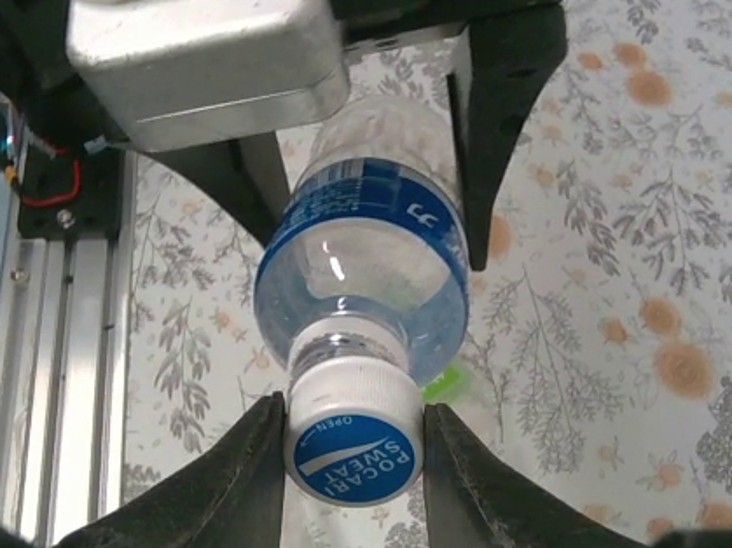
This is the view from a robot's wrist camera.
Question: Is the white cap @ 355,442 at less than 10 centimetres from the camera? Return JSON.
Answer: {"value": false}

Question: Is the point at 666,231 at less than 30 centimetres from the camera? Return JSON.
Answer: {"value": false}

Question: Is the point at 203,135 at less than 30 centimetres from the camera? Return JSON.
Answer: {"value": true}

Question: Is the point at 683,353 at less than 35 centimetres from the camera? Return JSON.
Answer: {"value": false}

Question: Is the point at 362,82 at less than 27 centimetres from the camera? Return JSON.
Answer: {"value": false}

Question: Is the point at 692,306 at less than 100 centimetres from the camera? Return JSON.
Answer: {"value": true}

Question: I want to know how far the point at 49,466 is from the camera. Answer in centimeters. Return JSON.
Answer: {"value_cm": 41.7}

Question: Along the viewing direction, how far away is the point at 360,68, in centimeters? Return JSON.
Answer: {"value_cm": 59.5}

